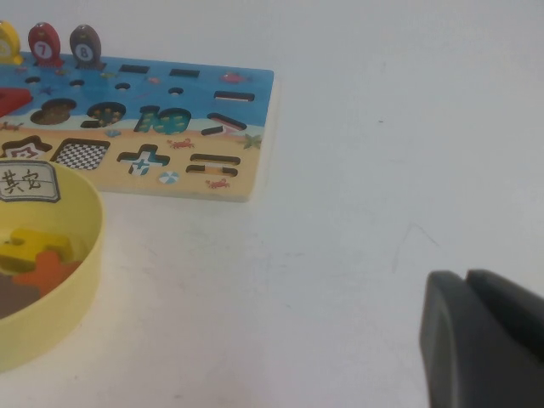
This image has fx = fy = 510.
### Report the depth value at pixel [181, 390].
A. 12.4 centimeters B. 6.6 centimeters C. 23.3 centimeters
C. 23.3 centimeters

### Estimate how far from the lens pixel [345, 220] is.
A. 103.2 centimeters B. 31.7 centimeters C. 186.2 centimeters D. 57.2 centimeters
B. 31.7 centimeters

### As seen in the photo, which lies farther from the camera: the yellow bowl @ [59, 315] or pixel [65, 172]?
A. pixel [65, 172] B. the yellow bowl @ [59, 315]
A. pixel [65, 172]

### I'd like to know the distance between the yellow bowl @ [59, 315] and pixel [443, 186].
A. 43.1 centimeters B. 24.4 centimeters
B. 24.4 centimeters

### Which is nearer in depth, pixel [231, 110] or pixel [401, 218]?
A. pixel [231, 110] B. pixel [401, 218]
B. pixel [401, 218]

